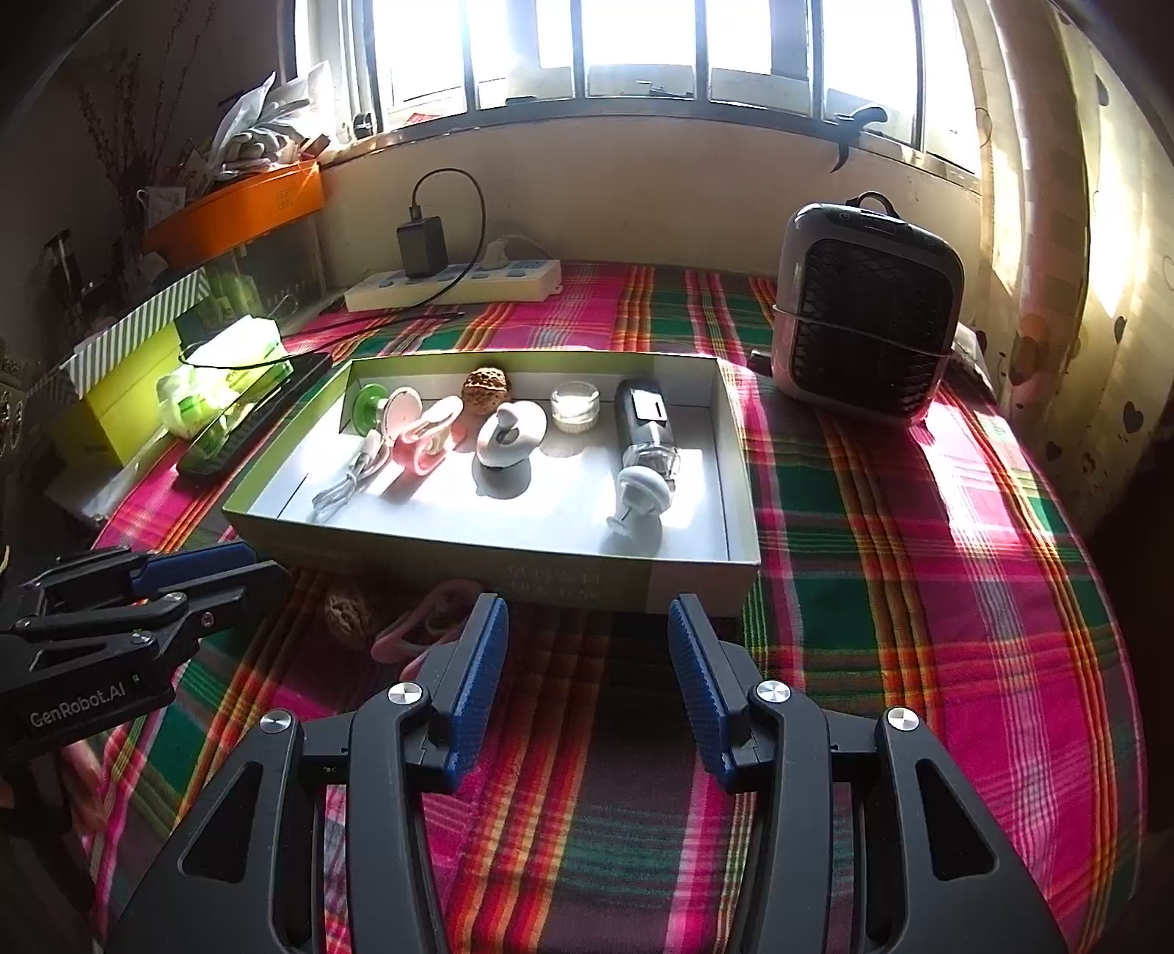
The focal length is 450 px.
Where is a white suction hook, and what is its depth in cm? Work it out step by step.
Pixel: (642, 492)
Edge pixels: (617, 497), (667, 508)
Apparent size = sqrt((667 - 617)^2 + (508 - 497)^2) = 51 px
Actual size: about 2.2 cm
Depth = focal length * actual size / apparent size = 450 * 2.2 / 51 = 19.4 cm
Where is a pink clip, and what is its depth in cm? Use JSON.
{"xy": [422, 445], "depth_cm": 22.2}
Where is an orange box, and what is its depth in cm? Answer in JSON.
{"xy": [254, 207], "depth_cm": 33.5}
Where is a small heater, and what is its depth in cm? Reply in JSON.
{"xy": [870, 289], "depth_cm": 19.5}
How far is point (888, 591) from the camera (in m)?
0.166
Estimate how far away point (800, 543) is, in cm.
19.0
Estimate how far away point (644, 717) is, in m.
0.140
